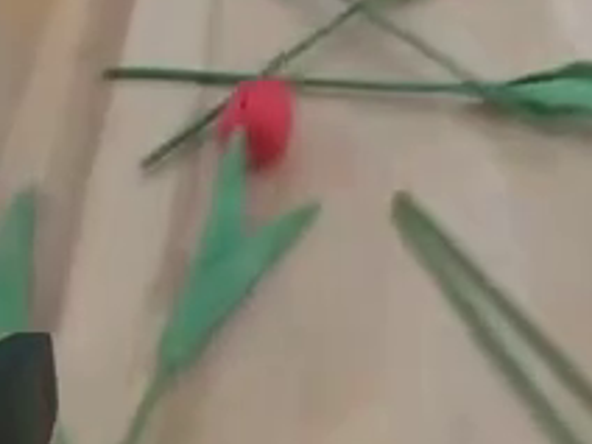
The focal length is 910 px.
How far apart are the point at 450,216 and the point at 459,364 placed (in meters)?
0.078

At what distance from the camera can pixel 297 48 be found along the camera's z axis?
0.473 metres

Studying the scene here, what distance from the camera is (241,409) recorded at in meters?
0.330

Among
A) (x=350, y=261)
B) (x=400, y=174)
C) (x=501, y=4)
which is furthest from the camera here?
(x=501, y=4)

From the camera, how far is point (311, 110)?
0.446 metres

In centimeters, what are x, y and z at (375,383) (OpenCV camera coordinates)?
(3.0, 6.0, 33.8)

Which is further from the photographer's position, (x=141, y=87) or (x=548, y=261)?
(x=141, y=87)

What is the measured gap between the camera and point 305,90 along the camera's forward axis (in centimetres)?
45.7

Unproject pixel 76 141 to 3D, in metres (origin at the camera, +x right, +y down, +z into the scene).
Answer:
(-0.104, -0.039, 0.429)

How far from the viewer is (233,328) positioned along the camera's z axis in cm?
35.4

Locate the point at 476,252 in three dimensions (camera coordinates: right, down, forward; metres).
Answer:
(0.076, 0.013, 0.382)

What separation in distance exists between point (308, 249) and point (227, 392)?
0.252ft

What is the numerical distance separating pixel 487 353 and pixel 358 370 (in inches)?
1.98

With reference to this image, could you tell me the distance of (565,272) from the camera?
0.375 metres

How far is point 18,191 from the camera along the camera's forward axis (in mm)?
406

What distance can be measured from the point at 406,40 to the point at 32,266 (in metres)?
0.233

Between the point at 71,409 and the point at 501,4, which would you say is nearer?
the point at 71,409

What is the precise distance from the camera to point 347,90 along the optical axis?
45.7cm

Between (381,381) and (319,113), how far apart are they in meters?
0.156

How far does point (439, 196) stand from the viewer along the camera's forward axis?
40.6cm

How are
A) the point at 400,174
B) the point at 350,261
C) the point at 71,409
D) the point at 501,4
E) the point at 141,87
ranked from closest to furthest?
the point at 71,409 < the point at 350,261 < the point at 400,174 < the point at 141,87 < the point at 501,4

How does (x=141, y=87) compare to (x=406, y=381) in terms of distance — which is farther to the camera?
(x=141, y=87)

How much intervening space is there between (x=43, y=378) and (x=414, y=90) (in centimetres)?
37.2
